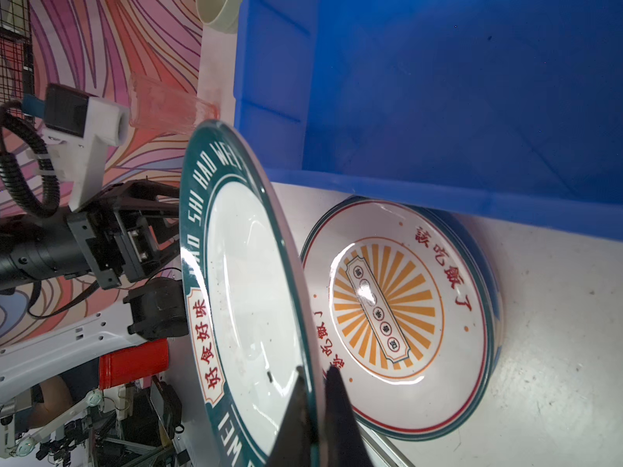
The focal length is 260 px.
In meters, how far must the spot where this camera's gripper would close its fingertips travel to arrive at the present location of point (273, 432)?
0.087

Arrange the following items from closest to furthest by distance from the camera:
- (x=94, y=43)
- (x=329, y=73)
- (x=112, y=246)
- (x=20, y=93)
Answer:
1. (x=112, y=246)
2. (x=329, y=73)
3. (x=20, y=93)
4. (x=94, y=43)

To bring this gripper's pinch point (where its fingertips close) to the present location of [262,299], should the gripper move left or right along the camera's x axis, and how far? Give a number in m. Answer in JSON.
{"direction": "left", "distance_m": 0.032}

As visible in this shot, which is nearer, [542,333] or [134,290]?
[542,333]

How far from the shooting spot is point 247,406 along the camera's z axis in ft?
0.581

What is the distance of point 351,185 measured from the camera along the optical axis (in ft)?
0.575

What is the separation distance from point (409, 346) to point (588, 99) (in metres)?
0.205

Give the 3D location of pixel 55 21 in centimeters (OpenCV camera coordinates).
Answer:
(-46.0, -36.0, 48.4)

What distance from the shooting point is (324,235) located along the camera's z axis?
283 millimetres

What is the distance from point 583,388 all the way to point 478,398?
6.6 centimetres

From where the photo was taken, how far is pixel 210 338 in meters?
0.215

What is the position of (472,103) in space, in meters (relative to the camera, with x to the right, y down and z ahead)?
(0.127, -0.096, 0.201)

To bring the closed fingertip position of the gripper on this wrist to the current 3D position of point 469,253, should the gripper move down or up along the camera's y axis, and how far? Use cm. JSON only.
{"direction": "up", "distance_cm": 3.7}

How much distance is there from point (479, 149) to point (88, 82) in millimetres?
705

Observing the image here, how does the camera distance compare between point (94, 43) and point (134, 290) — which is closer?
point (134, 290)

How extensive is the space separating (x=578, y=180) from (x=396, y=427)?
219mm

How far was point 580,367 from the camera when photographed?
0.165 m

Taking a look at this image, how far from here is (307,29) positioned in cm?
30.9

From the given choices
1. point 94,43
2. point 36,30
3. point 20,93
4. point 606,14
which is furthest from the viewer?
point 94,43

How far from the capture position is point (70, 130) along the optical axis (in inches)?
8.11

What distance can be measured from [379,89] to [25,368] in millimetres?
552

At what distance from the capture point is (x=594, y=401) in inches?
6.32

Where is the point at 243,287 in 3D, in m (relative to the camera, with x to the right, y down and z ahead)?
(-0.045, 0.034, 0.176)

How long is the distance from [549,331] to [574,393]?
0.123 feet

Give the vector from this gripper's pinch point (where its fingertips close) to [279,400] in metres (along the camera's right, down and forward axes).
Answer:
(-0.020, 0.040, 0.057)

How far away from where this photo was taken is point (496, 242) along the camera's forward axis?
0.197 m

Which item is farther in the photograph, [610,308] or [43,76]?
[43,76]
